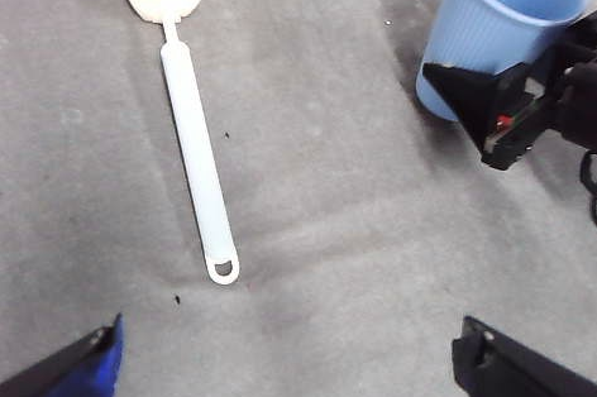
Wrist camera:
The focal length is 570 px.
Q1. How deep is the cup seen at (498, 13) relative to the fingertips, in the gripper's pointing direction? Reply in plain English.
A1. The forward distance from the fingertips along the gripper's pointing direction to the cup seen at (498, 13) is 247 mm.

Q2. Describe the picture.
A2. A long-handled utensil lies on a plain surface, while a robotic gripper at the upper right is next to a cup.

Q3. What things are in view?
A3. There is a utensil with a long handle, a ribbed cup, a dark robotic gripper at the right, and parts of the camera's own gripper at the bottom.

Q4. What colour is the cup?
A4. The cup is light blue.

